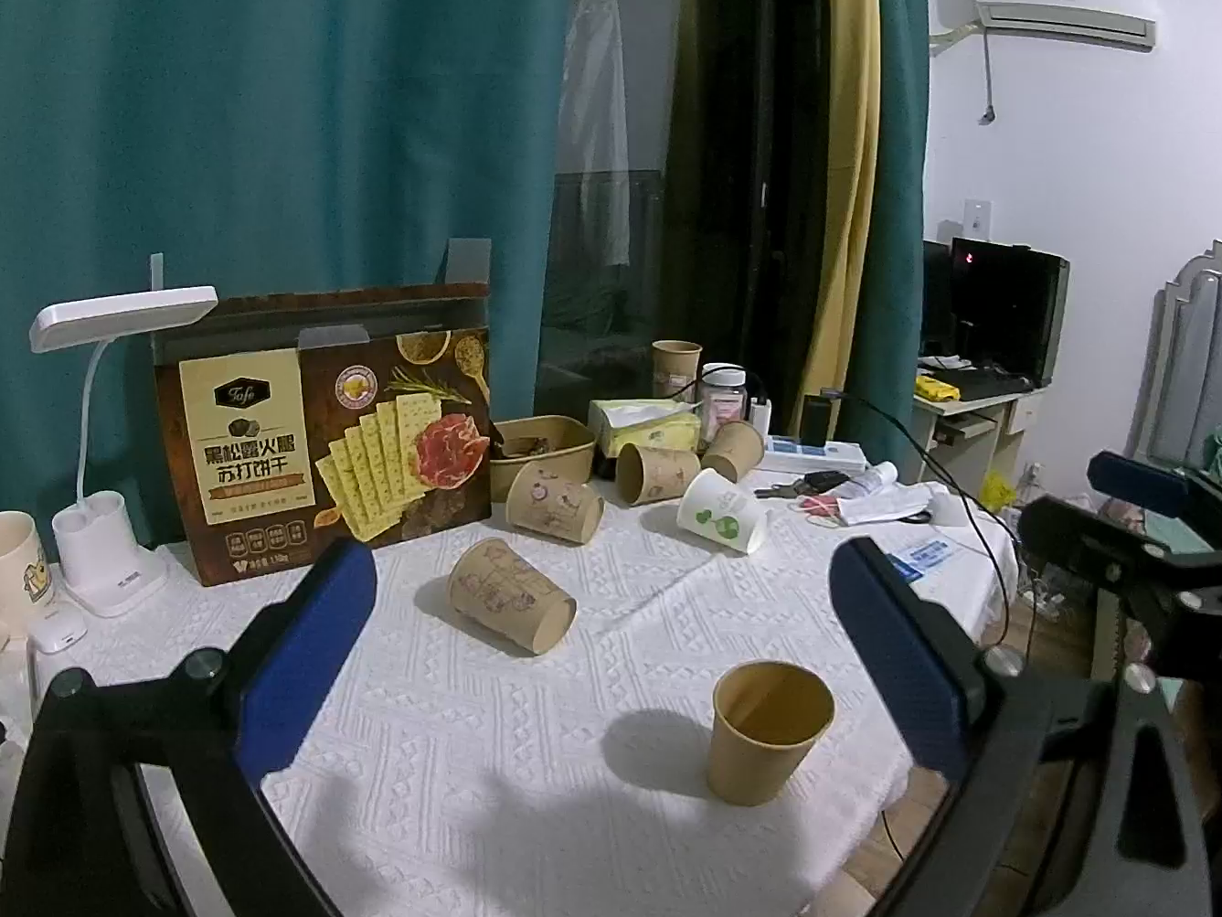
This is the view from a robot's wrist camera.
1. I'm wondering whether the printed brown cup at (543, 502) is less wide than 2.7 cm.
no
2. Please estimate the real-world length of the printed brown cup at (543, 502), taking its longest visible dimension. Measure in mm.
97 mm or so.
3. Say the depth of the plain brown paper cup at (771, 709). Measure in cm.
Close to 30.2 cm.
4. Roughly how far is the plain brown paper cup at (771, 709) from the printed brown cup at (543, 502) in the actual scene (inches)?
Approximately 12.5 in.
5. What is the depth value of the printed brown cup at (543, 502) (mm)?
559 mm.
